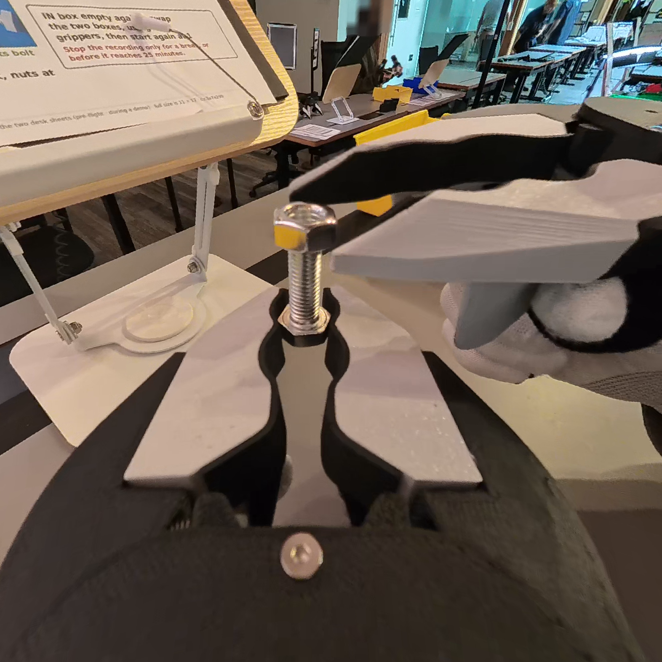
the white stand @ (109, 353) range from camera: 11.3 inches
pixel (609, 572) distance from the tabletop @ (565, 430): 3.5 inches
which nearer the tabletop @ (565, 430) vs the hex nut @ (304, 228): the hex nut
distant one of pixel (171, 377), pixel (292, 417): pixel (292, 417)
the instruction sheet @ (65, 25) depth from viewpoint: 7.1 inches
